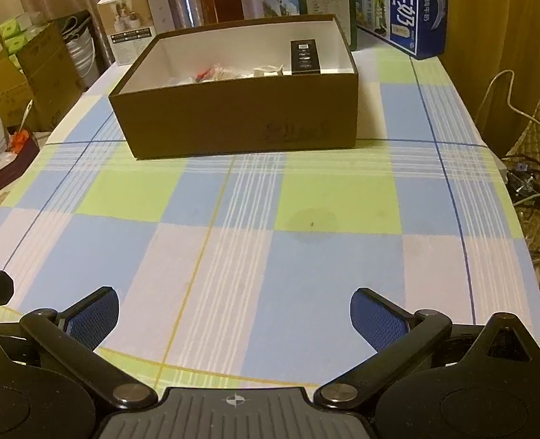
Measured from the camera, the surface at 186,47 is 61.0 cm away.
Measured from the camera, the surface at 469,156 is 45.3 cm away.
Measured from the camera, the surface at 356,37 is 66.5 cm away.
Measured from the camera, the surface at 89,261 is 39.7 cm away.
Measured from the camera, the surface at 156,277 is 37.6 cm away.
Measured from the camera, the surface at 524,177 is 78.5 cm away.
